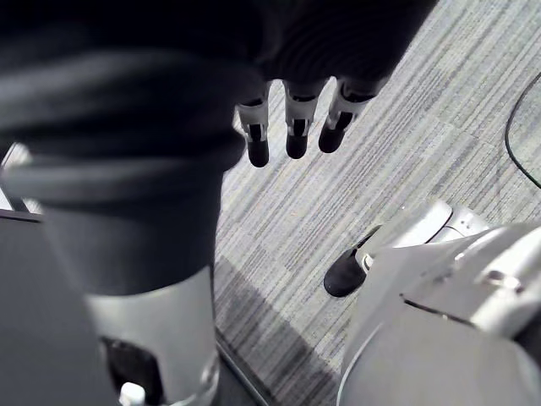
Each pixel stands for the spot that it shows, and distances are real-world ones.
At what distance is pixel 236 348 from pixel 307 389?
190 mm

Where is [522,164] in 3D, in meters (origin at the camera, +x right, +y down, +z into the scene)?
(0.513, -0.095, 0.502)

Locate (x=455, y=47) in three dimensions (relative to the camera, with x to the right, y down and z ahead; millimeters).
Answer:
(436, -373, 578)

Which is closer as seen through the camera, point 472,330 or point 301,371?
point 472,330

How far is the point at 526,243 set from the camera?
0.343 ft

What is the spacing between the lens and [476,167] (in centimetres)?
52.8

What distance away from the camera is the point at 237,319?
65.4 centimetres

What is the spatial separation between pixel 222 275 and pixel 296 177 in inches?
12.71

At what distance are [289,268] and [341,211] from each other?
0.595ft

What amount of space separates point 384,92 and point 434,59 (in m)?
0.127

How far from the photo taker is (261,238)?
658mm

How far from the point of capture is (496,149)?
52.3cm

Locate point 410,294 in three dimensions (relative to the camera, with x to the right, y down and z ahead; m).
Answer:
(0.077, 0.043, 0.135)

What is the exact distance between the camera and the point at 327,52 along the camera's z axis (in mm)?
65

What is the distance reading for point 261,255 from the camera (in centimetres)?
65.1

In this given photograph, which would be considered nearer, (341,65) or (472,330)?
(341,65)

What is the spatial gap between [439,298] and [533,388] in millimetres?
47

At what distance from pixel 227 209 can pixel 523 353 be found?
65.8cm

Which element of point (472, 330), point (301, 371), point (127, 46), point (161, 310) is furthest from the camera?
point (301, 371)

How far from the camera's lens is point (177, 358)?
69 mm

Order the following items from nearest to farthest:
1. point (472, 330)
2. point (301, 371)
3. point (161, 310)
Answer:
point (161, 310) < point (472, 330) < point (301, 371)

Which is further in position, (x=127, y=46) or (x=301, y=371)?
(x=301, y=371)

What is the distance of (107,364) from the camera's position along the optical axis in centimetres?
6.9
